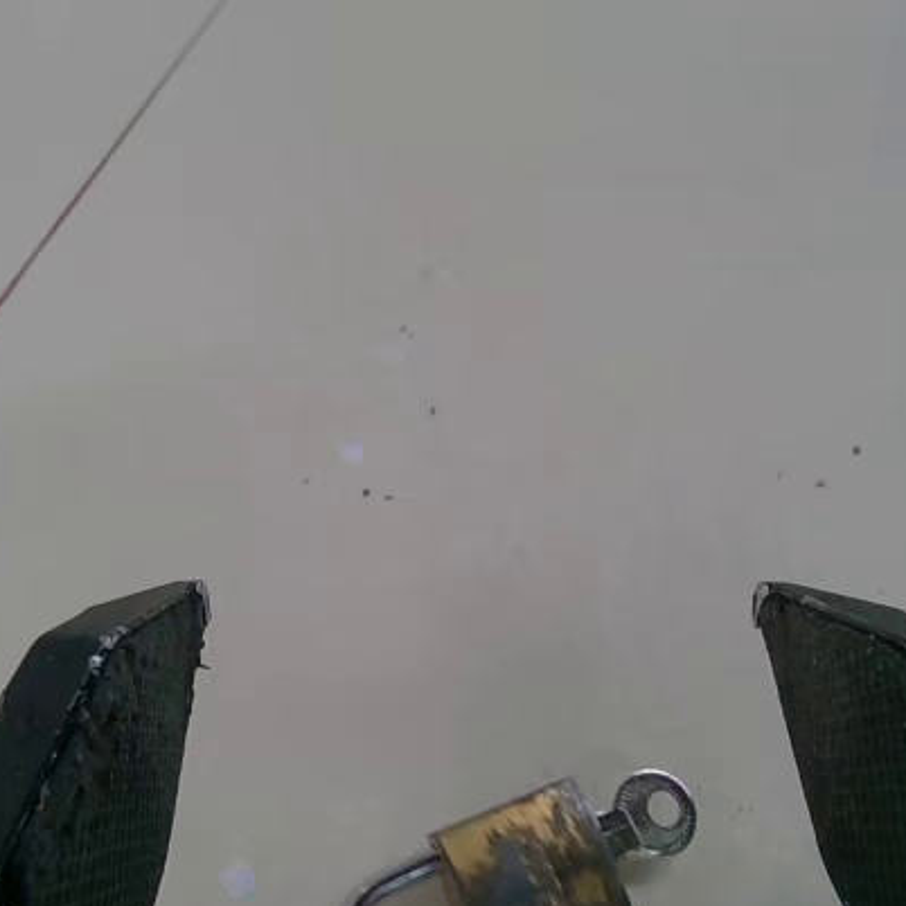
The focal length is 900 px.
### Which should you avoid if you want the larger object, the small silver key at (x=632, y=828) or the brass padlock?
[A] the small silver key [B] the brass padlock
A

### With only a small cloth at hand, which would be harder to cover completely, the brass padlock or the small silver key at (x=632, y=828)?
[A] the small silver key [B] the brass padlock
B

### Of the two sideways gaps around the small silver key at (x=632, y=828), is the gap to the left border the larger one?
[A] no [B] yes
B

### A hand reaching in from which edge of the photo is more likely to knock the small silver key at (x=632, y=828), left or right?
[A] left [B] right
B

